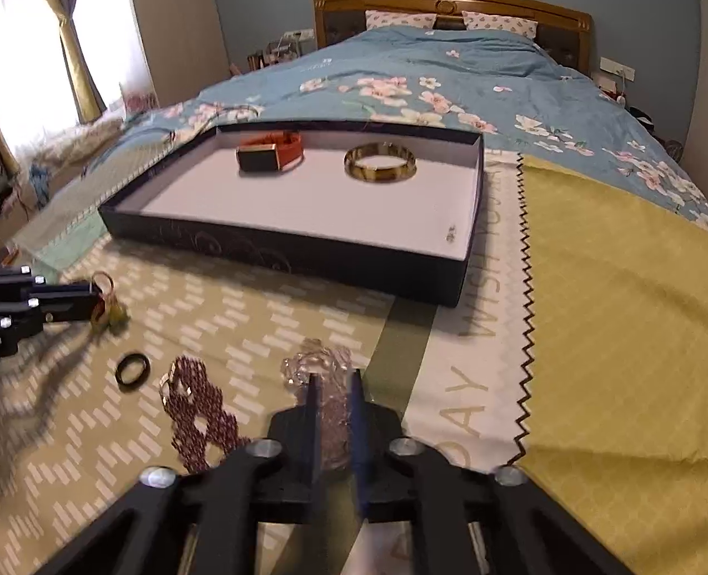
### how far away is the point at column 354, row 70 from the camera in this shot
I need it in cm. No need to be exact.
about 81 cm

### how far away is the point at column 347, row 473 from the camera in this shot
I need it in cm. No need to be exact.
about 11 cm

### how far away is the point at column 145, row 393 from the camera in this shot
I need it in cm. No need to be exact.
about 14 cm

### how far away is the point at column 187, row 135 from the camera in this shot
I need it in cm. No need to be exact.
about 75 cm

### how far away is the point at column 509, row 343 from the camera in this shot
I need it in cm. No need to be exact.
about 15 cm

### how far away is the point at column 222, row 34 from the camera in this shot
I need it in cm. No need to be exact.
about 215 cm

